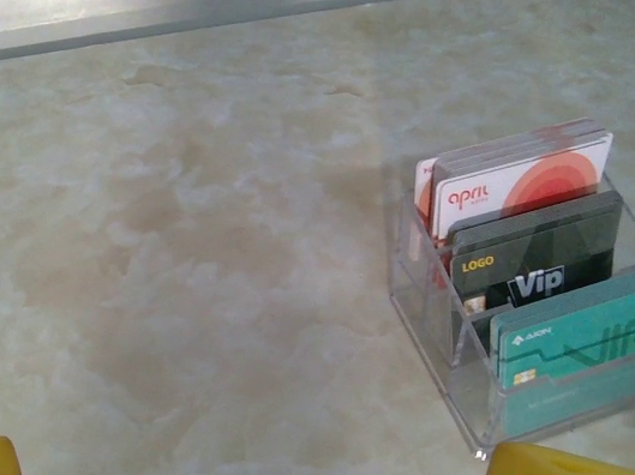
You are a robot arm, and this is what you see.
Looking at the red-and-white card at (526,179), you'd find the gripper off to the left in this shot.
The answer for where the credit cards at (532,263) is vertically in the image relative to the red-and-white card at (526,179) is down.
The way the credit cards at (532,263) must go, vertically in the frame, to land at the teal-green card at (574,347) is down.
Answer: to be horizontally centred in the photo, the teal-green card at (574,347) moves left.
Best lateral move for the gripper to line up with the credit cards at (532,263): right.
